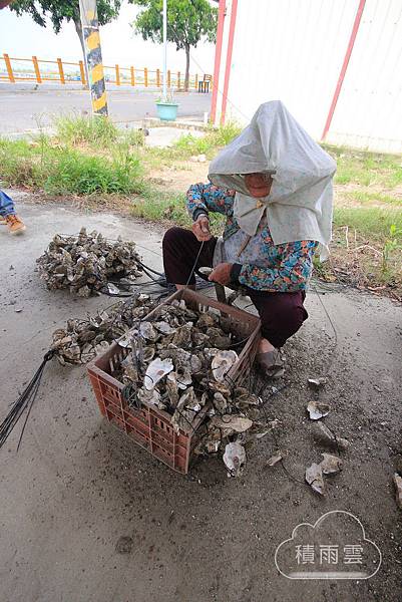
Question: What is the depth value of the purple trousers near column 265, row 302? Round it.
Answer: 132 cm.

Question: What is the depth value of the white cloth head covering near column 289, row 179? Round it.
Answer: 105 cm.

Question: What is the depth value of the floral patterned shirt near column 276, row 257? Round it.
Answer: 131 cm.

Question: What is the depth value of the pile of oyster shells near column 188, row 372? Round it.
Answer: 105 cm.

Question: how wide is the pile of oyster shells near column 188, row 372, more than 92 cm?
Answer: No.

